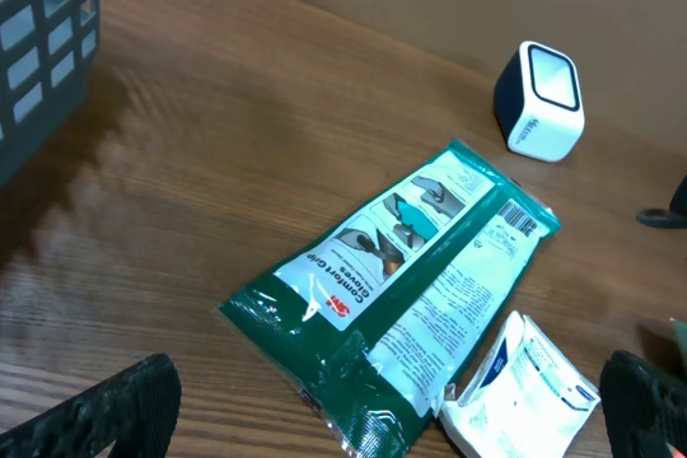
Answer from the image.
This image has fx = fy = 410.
<question>What's the forward offset of the packet seen at x=368, y=312 from the fingertips along the tool axis?
A) 5.2 cm
B) 3.1 cm
C) 14.7 cm
D) 8.8 cm</question>
<answer>C</answer>
<question>To get my fingers lined up with the packet seen at x=368, y=312, which way and how far do I move sideways in cm?</question>
<answer>Left 1.5 cm.</answer>
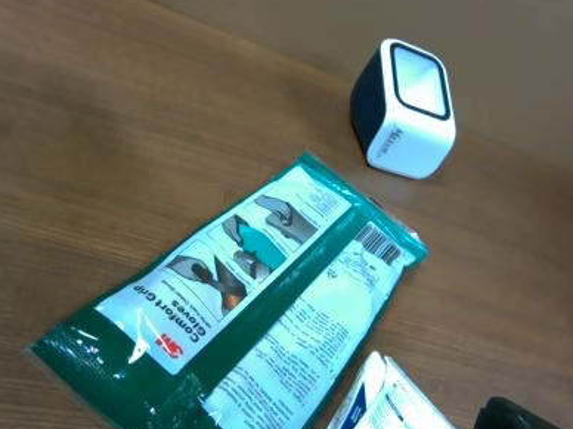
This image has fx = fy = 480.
<question>What's the forward offset of the packet seen at x=204, y=353 from the fingertips along the tool axis?
A) 24.2 cm
B) 14.7 cm</question>
<answer>B</answer>
<question>To get my fingers lined up with the packet seen at x=204, y=353, which way and how far do I move sideways in cm?</question>
<answer>Left 1.5 cm.</answer>
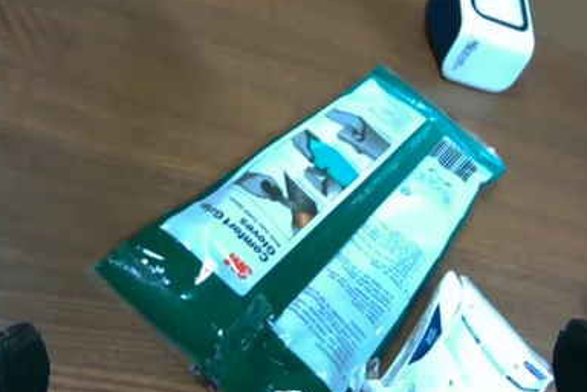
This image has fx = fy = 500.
<question>What's the forward offset of the packet seen at x=274, y=273 from the fingertips along the tool axis?
A) 10.3 cm
B) 15.0 cm
C) 21.9 cm</question>
<answer>B</answer>
<question>To get my fingers lined up with the packet seen at x=274, y=273, which way and how far do I move sideways in cm?</question>
<answer>Left 1.5 cm.</answer>
